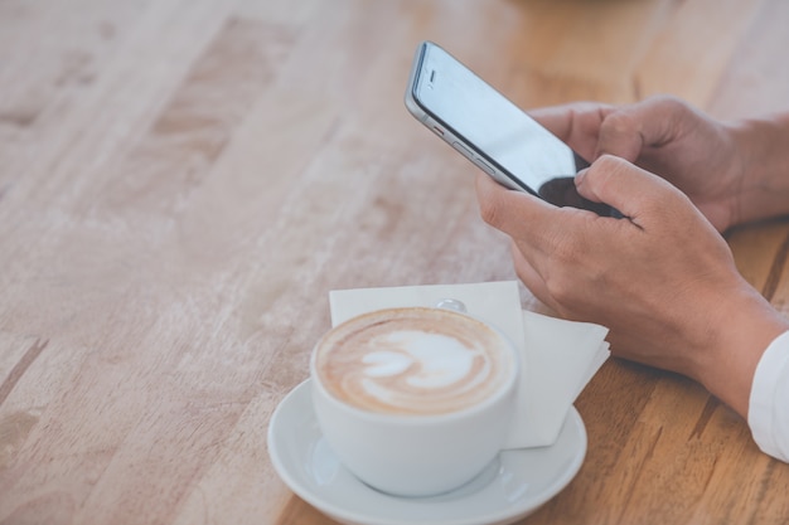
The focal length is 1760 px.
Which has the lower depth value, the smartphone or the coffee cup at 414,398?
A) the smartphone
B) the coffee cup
B)
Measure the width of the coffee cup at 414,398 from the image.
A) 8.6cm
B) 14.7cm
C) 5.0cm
A)
